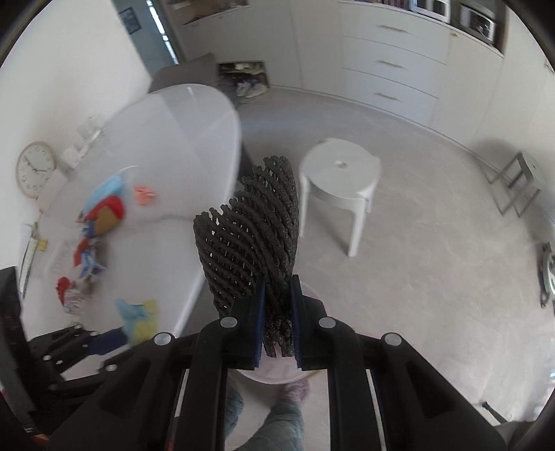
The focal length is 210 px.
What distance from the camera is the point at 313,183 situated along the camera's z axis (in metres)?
0.70

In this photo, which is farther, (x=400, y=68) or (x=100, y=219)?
(x=400, y=68)

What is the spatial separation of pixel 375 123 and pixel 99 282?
1.84 meters

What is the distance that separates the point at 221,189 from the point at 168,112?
0.44 metres

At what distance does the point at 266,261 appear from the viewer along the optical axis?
11.1 cm

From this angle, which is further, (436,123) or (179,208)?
(436,123)

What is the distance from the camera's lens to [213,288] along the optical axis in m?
0.13

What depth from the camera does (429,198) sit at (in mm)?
1055

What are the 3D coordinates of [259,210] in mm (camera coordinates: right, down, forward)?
(-10, -11, 123)

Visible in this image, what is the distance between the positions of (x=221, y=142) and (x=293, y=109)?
152.7 centimetres

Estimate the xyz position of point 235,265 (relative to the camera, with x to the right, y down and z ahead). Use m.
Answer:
(-0.024, 0.021, 0.121)

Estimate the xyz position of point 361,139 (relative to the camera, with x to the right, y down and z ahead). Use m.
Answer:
(0.599, -0.636, 1.350)

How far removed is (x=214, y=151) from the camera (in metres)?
0.38

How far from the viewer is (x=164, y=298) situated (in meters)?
0.26

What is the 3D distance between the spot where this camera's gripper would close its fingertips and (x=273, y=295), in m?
0.02

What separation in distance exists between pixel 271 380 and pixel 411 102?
1.87m

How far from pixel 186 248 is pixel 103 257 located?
216 mm

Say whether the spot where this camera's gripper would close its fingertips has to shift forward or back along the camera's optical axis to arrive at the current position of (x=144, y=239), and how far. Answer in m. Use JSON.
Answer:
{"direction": "forward", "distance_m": 0.190}

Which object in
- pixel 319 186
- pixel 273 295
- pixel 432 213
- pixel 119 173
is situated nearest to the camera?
pixel 273 295

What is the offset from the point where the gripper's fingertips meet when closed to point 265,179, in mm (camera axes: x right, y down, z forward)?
(-8, -67, 3)

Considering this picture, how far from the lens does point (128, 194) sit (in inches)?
15.26

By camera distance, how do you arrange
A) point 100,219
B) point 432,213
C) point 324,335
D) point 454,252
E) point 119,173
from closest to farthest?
1. point 324,335
2. point 100,219
3. point 119,173
4. point 454,252
5. point 432,213

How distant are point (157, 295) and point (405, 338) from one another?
100.2cm

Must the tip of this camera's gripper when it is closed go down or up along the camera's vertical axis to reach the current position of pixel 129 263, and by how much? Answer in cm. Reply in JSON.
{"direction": "down", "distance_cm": 2.3}

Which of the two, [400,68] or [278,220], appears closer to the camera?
[278,220]

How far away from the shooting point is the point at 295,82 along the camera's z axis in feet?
5.51

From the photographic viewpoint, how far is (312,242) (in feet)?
3.50
